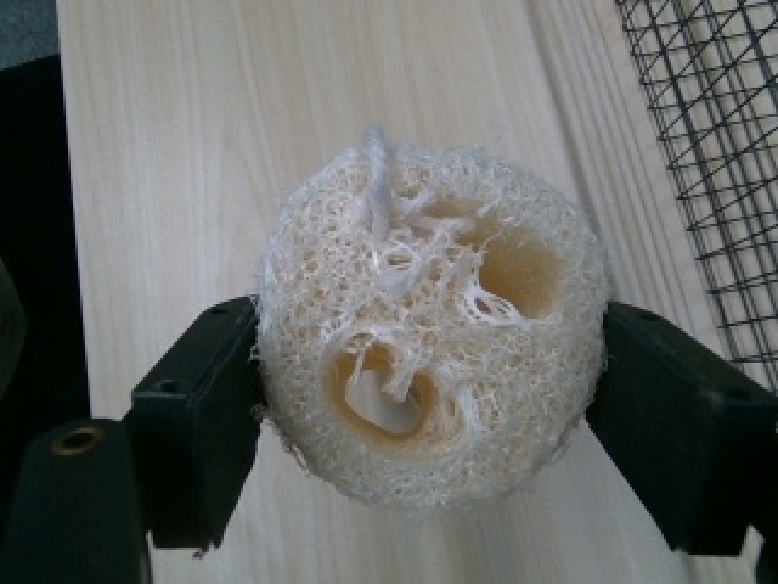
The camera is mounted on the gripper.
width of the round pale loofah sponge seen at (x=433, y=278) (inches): 1.9
